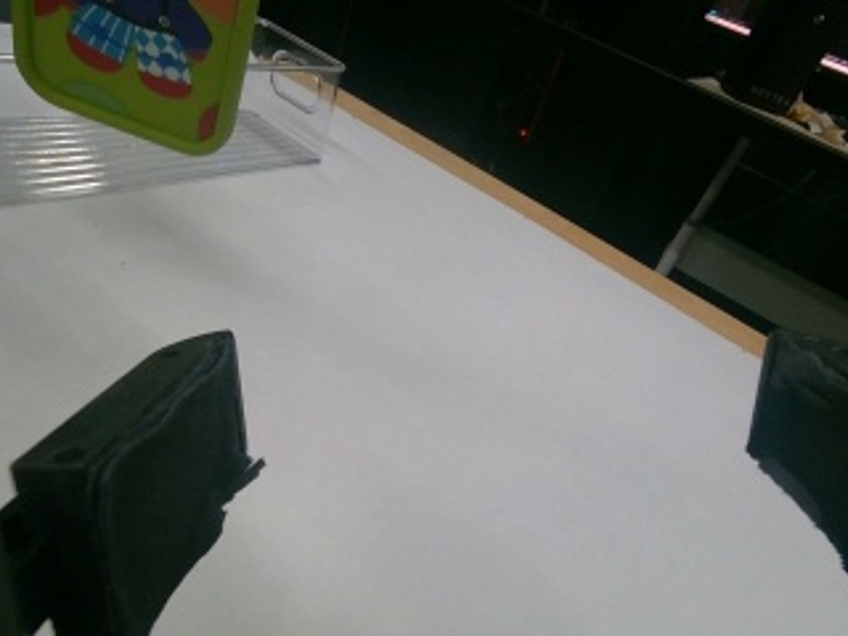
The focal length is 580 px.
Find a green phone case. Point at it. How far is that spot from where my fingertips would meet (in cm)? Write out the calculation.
Where the fingertips would meet: pixel (492, 351), depth ≈ 11.2 cm
Green phone case: pixel (136, 62), depth ≈ 20.4 cm
Ahead = object depth - fingertip depth = 20.4 - 11.2 = 9.2 cm
Right of the fingertips ≈ -12.0 cm
Down from the fingertips ≈ -9.8 cm
Distance = sqrt(ahead^2 + right^2 + down^2) = sqrt(9.2^2 + (-12.0)^2 + (-9.8)^2) = 18.0 cm
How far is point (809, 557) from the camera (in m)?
0.269
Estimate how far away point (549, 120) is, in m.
1.930
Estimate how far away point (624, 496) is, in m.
0.263
